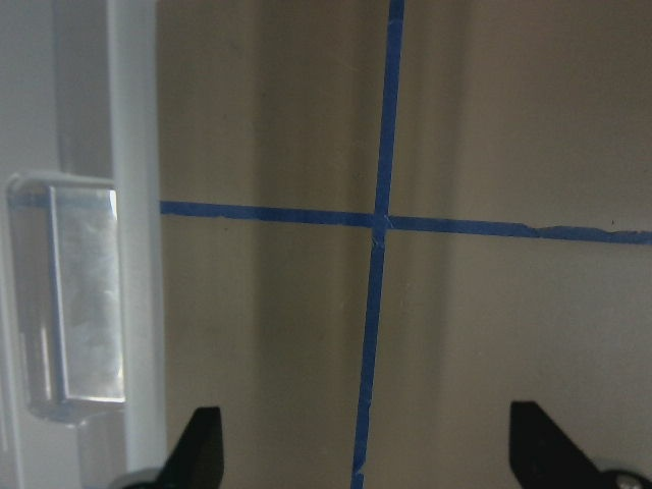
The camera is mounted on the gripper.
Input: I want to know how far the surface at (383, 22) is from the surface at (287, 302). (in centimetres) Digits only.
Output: 20.7
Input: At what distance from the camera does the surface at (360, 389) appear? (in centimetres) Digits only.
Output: 36.7
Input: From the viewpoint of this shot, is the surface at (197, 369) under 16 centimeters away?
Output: nope
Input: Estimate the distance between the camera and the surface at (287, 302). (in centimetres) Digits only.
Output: 35.5
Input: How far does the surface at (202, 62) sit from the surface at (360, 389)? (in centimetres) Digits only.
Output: 26.5
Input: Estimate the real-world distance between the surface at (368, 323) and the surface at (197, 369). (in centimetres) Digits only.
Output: 13.7
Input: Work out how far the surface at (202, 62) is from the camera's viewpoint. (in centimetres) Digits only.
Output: 32.5
